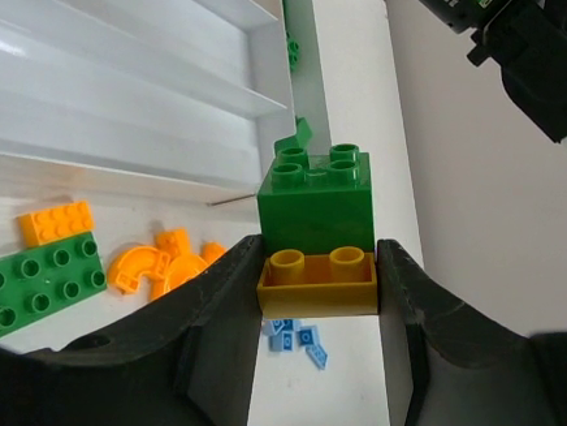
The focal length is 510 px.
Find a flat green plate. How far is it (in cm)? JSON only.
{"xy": [33, 283], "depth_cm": 22.6}
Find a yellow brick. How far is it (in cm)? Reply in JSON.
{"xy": [316, 283], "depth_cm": 13.7}
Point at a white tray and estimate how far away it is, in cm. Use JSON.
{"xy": [87, 68], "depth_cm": 28.4}
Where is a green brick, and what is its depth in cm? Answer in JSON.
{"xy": [314, 197], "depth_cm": 14.1}
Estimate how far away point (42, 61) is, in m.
0.258
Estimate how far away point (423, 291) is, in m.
0.100
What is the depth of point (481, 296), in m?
0.845
